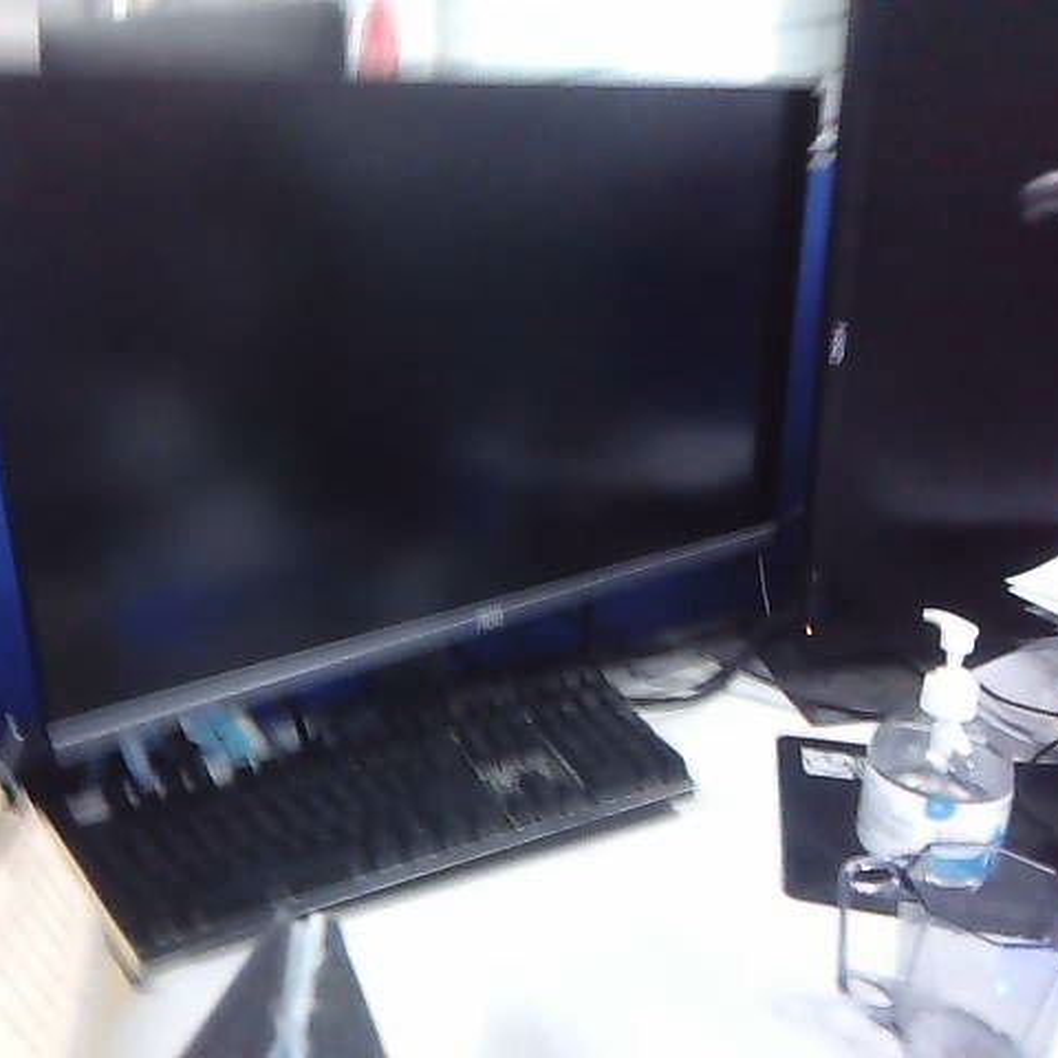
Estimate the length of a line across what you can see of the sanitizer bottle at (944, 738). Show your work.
Physical size ≈ 14.2 cm
Endpoints: (927, 844), (965, 620)
Apparent size = √((965 - 927)² + (844 - 620)²) = 227 px
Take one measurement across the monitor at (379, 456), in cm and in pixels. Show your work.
Physical size ≈ 36.1 cm
Endpoints: (379, 84), (379, 662)
Apparent size = 662 - 84 = 578 px
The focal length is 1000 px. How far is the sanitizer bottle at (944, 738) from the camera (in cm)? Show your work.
Depth = focal length · physical size / apparent size = 1000 · 14.2 / 227 = 62.6 cm
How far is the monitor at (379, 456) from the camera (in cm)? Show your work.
Depth = focal length · physical size / apparent size = 1000 · 36.1 / 578 = 62.5 cm
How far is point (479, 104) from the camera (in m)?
0.62
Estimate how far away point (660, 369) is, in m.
0.76
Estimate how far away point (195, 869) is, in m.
0.63
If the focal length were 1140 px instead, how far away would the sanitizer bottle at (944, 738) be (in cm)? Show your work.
Depth = focal length · physical size / apparent size = 1140 · 14.2 / 227 = 71.3 cm
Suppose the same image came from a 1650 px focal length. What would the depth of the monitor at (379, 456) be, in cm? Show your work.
Depth = focal length · physical size / apparent size = 1650 · 36.1 / 578 = 103.1 cm
